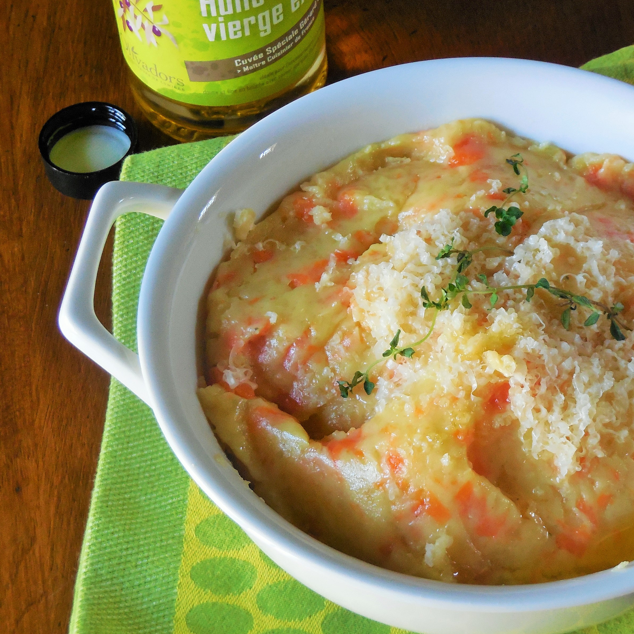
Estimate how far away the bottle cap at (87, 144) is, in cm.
59.4
